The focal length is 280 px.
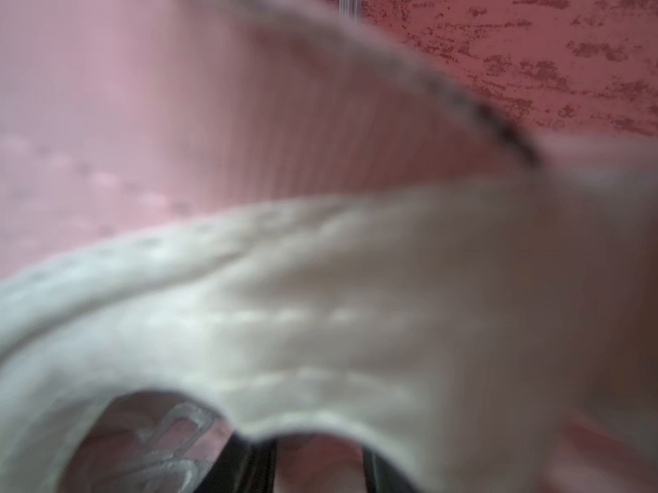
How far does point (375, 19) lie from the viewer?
1.806 ft

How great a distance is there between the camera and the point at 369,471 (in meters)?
0.082

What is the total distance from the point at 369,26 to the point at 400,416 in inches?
25.44

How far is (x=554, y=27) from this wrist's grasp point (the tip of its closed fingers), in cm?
46.8

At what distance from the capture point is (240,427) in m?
0.153

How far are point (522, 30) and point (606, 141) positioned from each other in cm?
16.5

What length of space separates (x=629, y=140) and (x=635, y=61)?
0.245ft

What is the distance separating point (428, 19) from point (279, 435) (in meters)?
0.577

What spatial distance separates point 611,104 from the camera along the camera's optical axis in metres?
0.323

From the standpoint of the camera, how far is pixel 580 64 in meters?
0.332

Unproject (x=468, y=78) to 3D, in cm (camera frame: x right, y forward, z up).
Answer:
(21.8, 44.1, 24.6)

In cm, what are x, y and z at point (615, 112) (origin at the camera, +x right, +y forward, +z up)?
(32.1, 32.4, 14.1)

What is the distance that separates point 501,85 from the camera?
0.406 metres

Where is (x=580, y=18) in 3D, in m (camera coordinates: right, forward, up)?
(0.281, 0.318, 0.238)

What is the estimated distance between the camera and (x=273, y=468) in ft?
0.308

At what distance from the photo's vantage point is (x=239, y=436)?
0.247ft

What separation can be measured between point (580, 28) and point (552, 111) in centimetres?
8.3

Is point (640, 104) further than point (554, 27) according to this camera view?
No

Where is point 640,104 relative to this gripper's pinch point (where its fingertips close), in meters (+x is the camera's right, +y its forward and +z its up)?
(0.333, 0.210, 0.189)

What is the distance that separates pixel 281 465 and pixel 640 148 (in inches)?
17.97

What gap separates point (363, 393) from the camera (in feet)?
0.707
